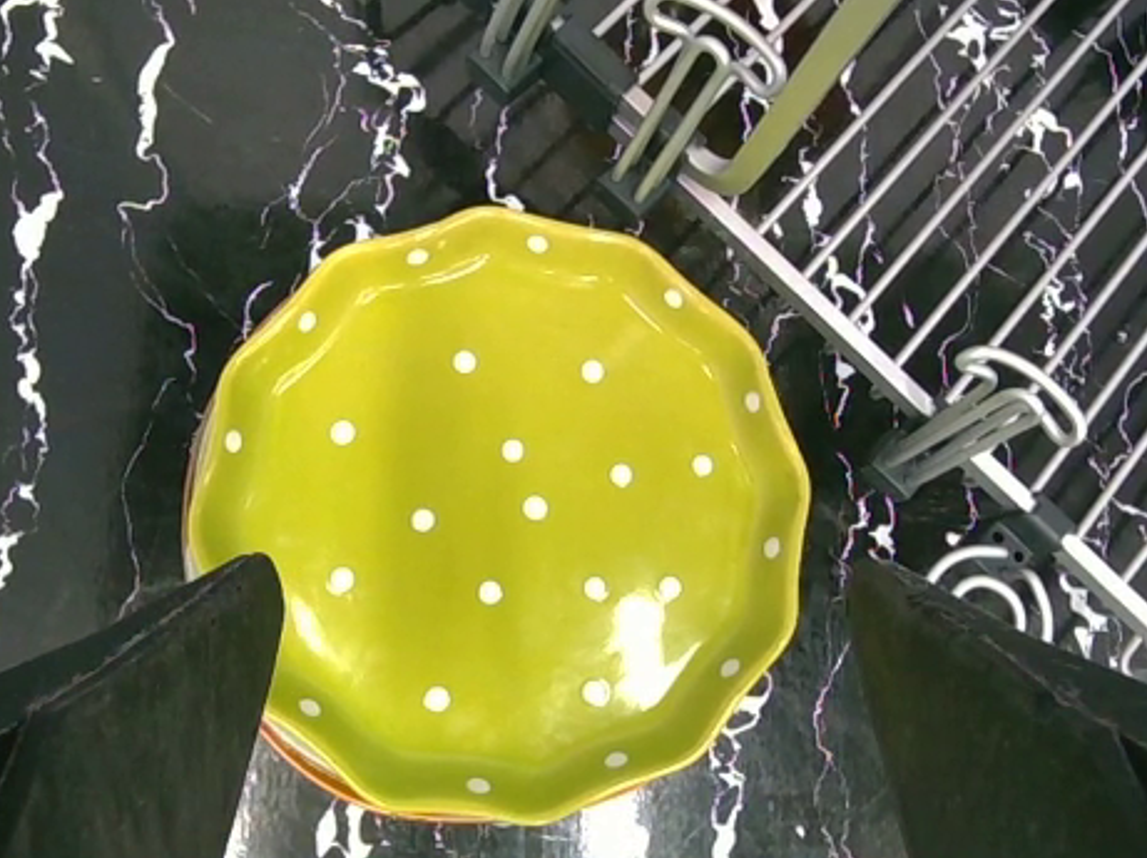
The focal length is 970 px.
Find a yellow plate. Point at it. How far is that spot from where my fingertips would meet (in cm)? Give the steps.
Where the fingertips would meet: at (570, 587), depth: about 14.9 cm
Yellow plate: at (506, 453), depth: about 32.3 cm
Forward = object depth - fingertip depth = 32.3 - 14.9 = 17.4 cm
Right of the fingertips: about -2.4 cm
Down from the fingertips: about -2.2 cm
Distance = sqrt(forward^2 + right^2 + down^2) = sqrt(17.4^2 + (-2.4)^2 + (-2.2)^2) = 17.7 cm
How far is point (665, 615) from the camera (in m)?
0.32
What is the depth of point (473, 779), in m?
0.30
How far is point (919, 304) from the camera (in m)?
0.41
